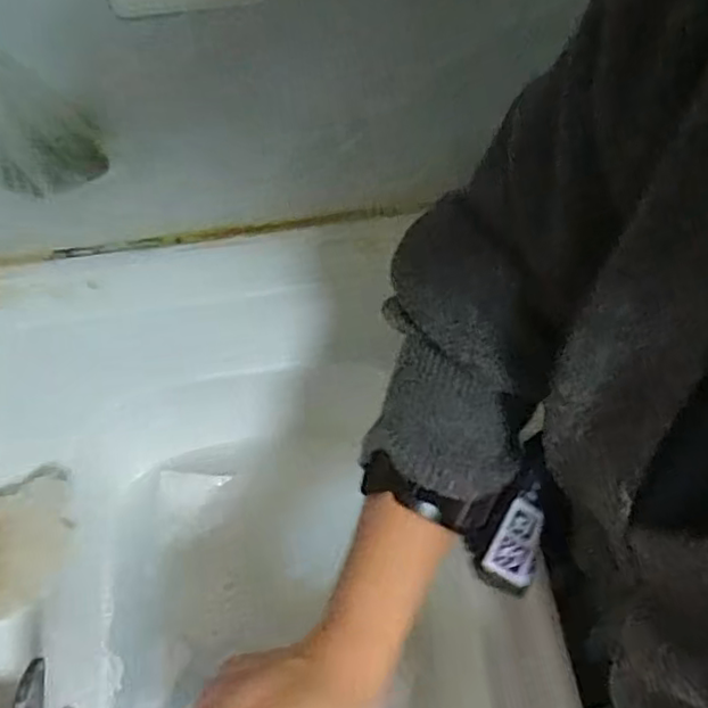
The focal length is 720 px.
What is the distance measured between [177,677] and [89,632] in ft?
0.25

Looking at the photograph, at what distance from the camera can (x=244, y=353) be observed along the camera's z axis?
628 mm

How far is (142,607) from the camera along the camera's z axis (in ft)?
1.99

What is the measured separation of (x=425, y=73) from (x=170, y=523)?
0.42 m

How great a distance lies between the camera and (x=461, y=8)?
441 mm

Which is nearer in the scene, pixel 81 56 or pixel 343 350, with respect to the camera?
pixel 81 56

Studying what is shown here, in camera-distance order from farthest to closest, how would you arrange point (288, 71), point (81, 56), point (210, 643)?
1. point (210, 643)
2. point (288, 71)
3. point (81, 56)

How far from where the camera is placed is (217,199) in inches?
24.20

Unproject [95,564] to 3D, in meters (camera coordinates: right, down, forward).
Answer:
(-0.205, 0.166, 0.616)

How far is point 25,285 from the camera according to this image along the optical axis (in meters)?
0.65

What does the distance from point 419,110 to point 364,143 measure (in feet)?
0.19

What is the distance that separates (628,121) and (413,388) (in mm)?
182

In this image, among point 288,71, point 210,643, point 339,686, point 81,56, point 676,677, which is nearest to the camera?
point 676,677

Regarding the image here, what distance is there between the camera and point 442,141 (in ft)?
1.90

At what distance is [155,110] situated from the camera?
0.51m

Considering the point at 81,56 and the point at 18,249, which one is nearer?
the point at 81,56

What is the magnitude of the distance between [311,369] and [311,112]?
0.21 meters

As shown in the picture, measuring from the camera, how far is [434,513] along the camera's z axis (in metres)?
0.37

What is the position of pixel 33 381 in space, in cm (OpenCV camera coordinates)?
(-26.1, 2.1, 62.2)

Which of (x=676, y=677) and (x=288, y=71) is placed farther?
(x=288, y=71)

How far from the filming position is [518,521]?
37.8cm

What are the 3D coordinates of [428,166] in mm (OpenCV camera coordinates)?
(65, -163, 608)

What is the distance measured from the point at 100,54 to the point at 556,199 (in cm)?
31.5
